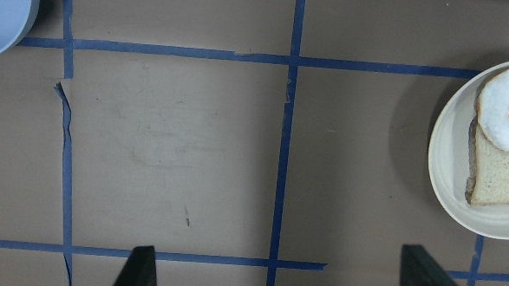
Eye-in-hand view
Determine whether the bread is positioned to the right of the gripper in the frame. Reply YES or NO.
YES.
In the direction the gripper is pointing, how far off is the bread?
27.6 cm.
